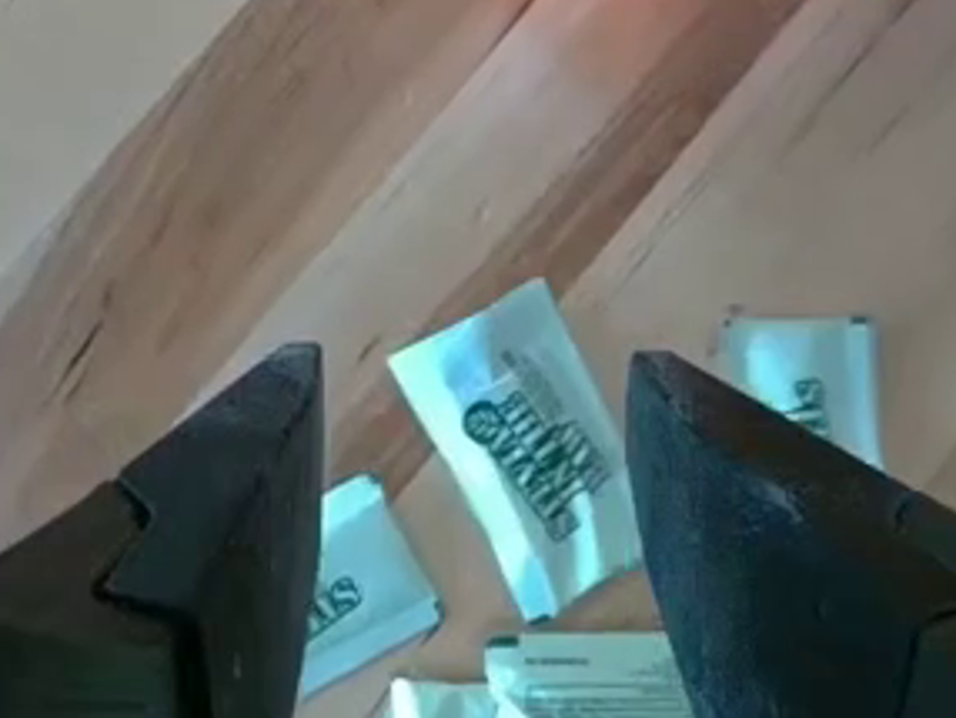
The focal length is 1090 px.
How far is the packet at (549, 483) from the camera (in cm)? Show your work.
Real size ≈ 6.2 cm
Endpoints: (461, 317), (602, 583)
Apparent size = √((602 − 461)² + (583 − 317)²) = 301 px
Distance from the camera = focal length × real size ÷ apparent size = 1090 × 6.2 ÷ 301 = 22.5 cm
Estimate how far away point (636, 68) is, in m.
0.227
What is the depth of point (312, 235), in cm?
21.9
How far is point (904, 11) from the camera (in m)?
0.235
